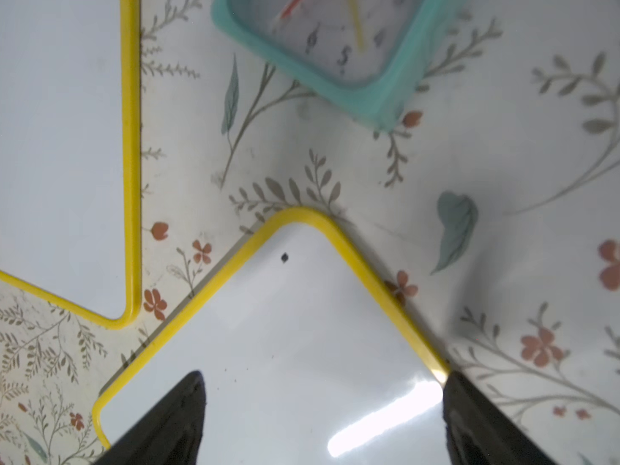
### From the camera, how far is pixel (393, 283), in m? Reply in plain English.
0.108 metres or so.

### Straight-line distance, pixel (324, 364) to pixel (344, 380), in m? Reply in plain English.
Roughly 0.011 metres.

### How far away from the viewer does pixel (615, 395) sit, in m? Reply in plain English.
0.087 metres.

